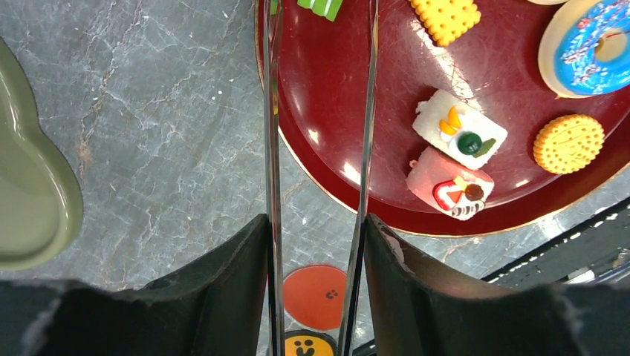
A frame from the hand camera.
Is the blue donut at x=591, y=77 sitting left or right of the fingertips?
right
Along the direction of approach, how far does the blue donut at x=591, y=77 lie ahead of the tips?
roughly 10.1cm
